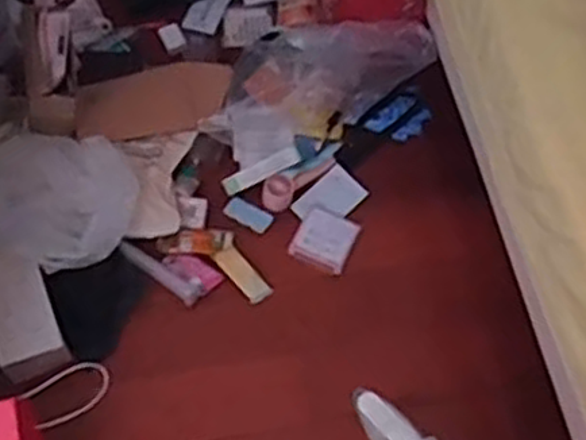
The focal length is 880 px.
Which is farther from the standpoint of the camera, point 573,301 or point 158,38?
point 158,38

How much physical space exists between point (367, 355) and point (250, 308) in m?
0.214

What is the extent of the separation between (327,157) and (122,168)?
377 mm

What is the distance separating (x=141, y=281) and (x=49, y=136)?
28.8 cm

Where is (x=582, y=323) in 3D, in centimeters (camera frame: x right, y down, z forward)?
(37.6, 13.4, 113.2)

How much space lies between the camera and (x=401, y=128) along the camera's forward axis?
170.1 cm

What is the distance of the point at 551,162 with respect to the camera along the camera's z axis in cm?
116.5

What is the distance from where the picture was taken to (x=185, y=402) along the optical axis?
1402 millimetres

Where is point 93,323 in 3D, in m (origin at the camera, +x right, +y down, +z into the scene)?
(-0.319, 0.166, 1.409)

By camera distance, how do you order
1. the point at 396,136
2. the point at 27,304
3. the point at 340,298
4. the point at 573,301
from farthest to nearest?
1. the point at 396,136
2. the point at 340,298
3. the point at 27,304
4. the point at 573,301

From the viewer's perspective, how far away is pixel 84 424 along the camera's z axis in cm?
134.0

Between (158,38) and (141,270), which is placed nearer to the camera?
(141,270)

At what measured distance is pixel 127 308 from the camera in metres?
1.439

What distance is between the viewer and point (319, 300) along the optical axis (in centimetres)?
151.4

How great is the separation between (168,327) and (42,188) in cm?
30.4

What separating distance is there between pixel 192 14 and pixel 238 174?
430 mm

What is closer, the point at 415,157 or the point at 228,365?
the point at 228,365

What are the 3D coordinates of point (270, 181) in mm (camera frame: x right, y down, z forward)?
(-39, -68, 1551)

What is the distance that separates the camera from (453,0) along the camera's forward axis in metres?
1.446

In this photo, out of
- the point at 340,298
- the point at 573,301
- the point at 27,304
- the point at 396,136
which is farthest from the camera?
the point at 396,136

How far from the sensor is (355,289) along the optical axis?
1521mm

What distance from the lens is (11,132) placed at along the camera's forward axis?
1527 mm

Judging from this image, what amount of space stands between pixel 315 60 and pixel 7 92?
1.858ft
